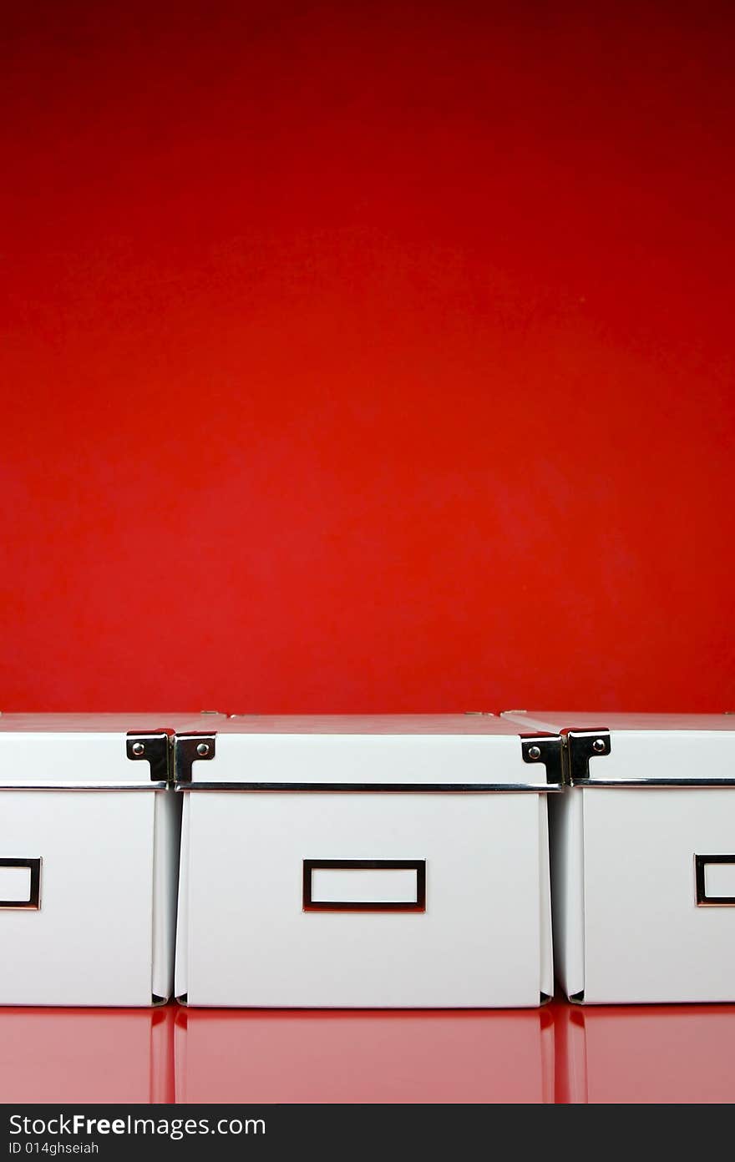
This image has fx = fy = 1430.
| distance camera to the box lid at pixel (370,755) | 0.797 m |
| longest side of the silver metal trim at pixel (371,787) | 0.214 m |
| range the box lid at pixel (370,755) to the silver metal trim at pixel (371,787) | 0.017 m |
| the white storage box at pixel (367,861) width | 0.203 m |
